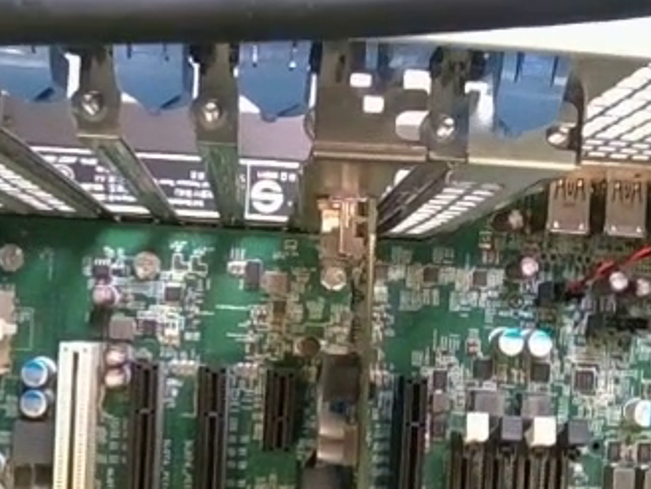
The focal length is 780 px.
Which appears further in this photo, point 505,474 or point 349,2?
point 505,474

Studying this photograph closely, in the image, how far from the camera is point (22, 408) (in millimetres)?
227

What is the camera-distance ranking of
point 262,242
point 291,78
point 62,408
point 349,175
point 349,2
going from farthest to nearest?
point 262,242 > point 62,408 > point 349,175 > point 291,78 > point 349,2

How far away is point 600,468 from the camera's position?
0.808ft

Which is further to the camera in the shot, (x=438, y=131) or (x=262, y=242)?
(x=262, y=242)

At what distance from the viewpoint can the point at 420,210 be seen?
0.628ft

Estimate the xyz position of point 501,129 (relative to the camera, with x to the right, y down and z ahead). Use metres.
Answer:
(0.030, -0.019, 0.138)

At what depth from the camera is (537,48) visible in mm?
100

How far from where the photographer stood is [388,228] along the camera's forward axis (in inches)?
8.96

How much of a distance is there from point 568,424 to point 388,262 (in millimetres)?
74

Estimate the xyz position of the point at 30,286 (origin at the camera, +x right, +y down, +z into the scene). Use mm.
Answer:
(-91, 13, 238)

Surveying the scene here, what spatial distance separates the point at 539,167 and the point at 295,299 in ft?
0.386

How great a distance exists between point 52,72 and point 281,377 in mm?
130

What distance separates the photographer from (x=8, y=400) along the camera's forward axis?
9.14 inches

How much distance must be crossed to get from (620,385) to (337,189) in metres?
0.134

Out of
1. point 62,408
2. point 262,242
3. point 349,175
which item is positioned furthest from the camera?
point 262,242

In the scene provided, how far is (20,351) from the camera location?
23.4 centimetres

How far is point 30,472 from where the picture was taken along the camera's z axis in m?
0.230

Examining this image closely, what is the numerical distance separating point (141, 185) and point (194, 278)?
2.52 inches

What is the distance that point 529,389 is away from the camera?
0.247 m

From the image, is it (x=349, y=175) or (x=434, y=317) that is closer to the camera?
(x=349, y=175)

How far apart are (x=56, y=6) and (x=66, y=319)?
16.3 cm

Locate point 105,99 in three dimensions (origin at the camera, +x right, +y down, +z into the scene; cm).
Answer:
(-3.7, -2.4, 13.5)
